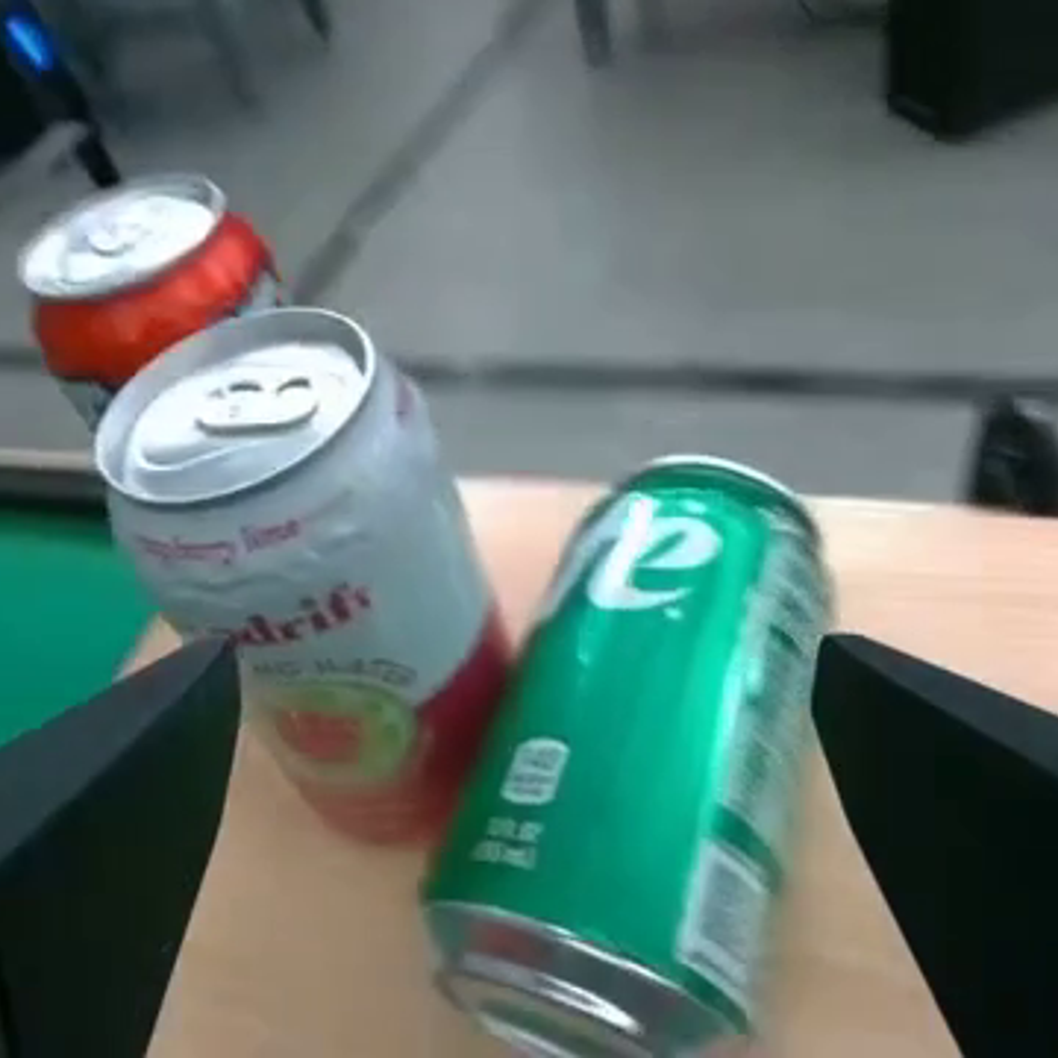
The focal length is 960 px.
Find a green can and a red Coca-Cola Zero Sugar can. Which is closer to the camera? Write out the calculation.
Green can: pixel (603, 880), depth ≈ 15.0 cm
Red Coca-Cola Zero Sugar can: pixel (148, 263), depth ≈ 22.4 cm
Compare the depths: 15.0 < 22.4
Closer to the camera: green can
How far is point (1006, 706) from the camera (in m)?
0.08
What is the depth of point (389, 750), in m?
0.20
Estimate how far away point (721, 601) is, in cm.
18.6
